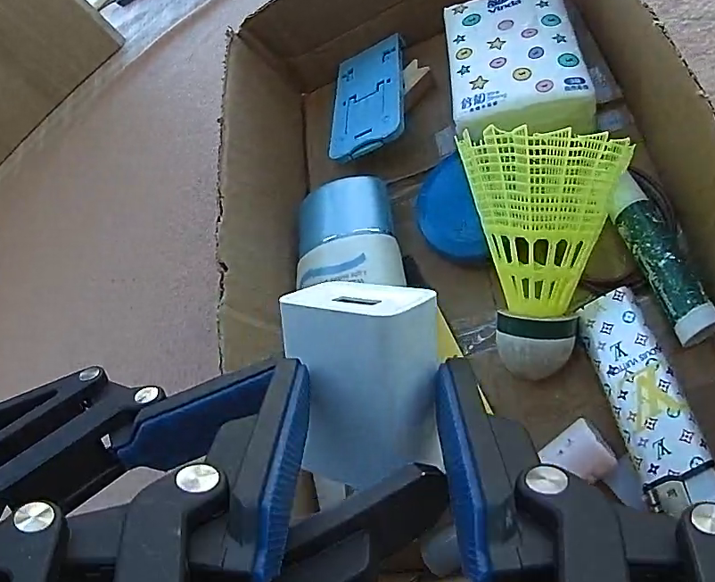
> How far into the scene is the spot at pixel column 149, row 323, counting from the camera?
311 millimeters
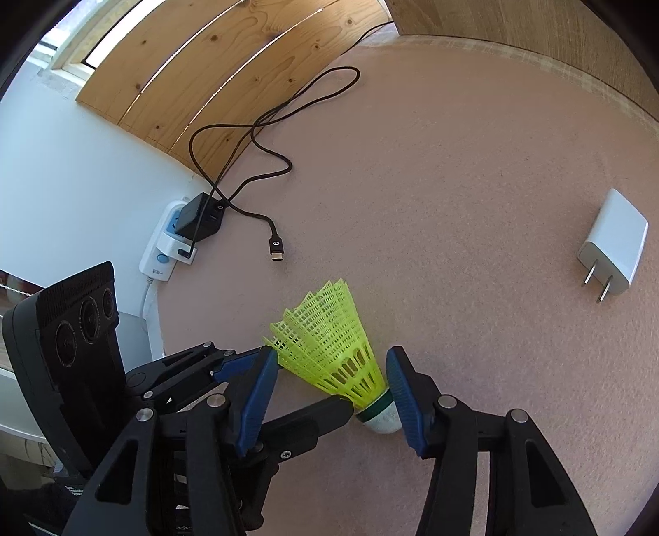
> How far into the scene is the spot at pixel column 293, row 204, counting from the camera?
219 millimeters
